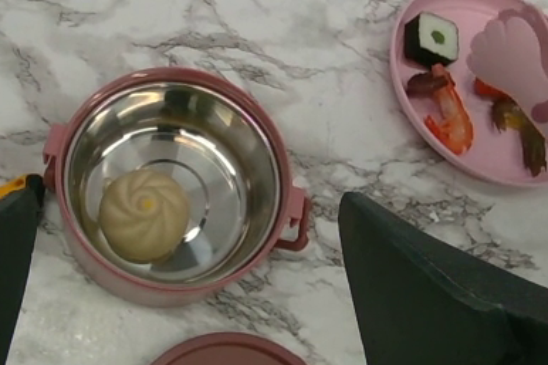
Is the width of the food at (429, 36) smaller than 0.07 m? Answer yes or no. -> Yes.
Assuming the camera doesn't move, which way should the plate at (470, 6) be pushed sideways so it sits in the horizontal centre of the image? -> Left.
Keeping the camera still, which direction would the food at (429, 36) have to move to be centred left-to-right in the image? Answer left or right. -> Left.
